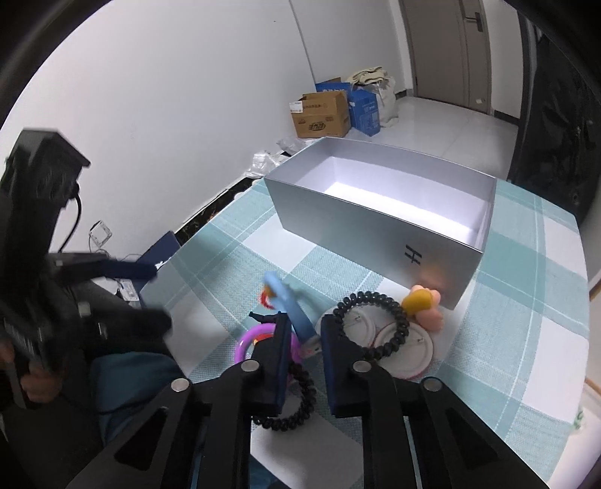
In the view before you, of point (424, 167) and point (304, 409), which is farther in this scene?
point (424, 167)

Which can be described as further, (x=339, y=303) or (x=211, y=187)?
(x=211, y=187)

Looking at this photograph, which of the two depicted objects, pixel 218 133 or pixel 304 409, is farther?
pixel 218 133

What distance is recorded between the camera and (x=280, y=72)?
0.912 m

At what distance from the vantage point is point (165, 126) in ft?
2.312

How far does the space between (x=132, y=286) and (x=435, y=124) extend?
2035 millimetres

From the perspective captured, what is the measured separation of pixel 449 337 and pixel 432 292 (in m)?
0.035

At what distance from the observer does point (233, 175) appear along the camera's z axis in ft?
3.482

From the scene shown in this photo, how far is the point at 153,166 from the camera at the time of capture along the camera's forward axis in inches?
29.65

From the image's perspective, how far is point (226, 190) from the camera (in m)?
1.070

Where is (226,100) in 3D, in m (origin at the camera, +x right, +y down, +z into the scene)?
(-0.369, -0.732, 0.832)

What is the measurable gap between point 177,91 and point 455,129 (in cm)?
170.3

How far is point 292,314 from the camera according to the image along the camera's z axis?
119 mm

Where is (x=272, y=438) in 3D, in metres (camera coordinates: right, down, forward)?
(-0.022, 0.113, 0.115)

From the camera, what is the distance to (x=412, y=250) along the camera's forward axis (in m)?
0.135

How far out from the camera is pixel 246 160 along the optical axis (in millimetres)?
1070

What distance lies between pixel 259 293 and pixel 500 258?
0.717 ft

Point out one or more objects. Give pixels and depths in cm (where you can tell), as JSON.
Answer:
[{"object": "blue ring", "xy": [291, 310]}, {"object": "silver box", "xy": [360, 225], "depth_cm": 15.3}]
